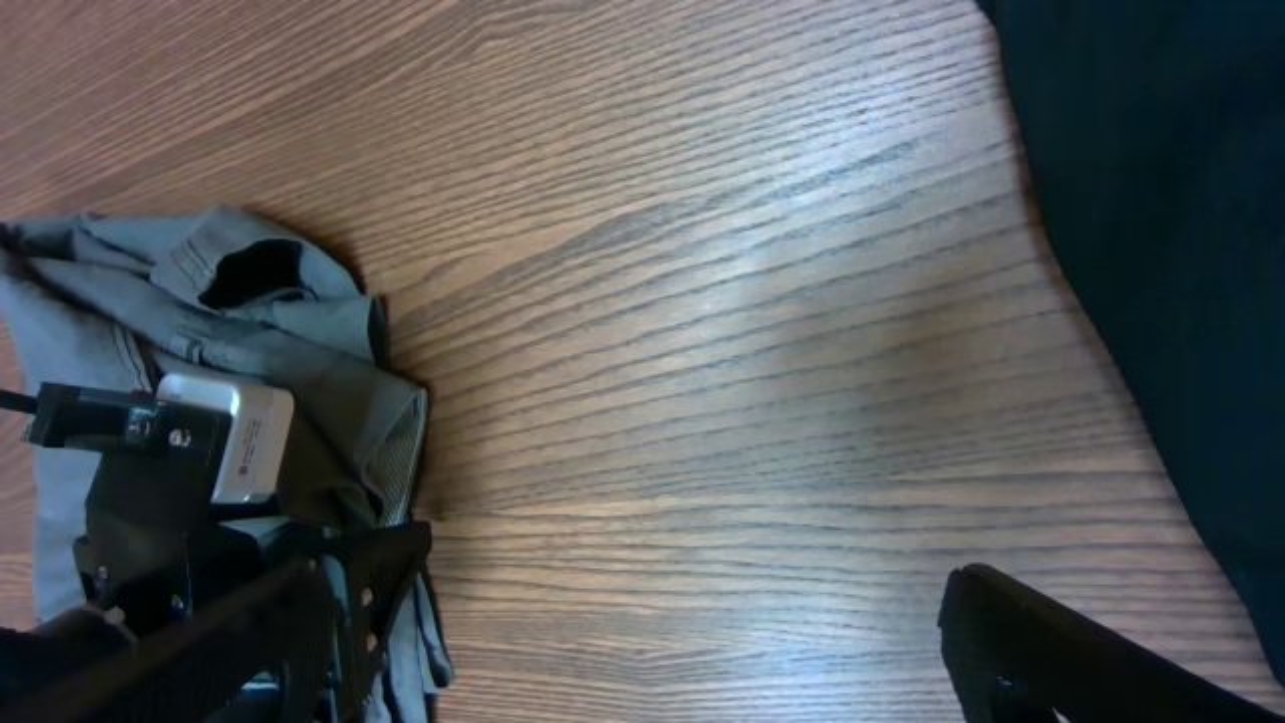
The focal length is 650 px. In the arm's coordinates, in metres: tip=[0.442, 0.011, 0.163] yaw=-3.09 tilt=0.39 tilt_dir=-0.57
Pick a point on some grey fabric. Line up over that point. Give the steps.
Grey fabric: at (141, 298)
Where the gripper would land: (777, 363)
Offset right in the picture ≈ -0.329 m
Offset up in the picture ≈ 0.014 m
Picture right, in the arm's axes = (cos(yaw), sin(yaw)) = (cos(-3.09), sin(-3.09)) = (-0.999, -0.052)
Picture up, in the arm's axes = (-sin(yaw), cos(yaw)) = (0.052, -0.999)
Move = offset right × picture right + offset up × picture up = -0.329 × (-0.999, -0.052) + 0.014 × (0.052, -0.999) = (0.329, 0.003) m
New position = tip + move = (0.442, 0.011) + (0.329, 0.003) = (0.771, 0.014) m
Distance to move = √(0.329² + 0.003²) = 0.329 m
Lined up before the move (within 0.02 m)? 0.329 ≥ 0.02, so no
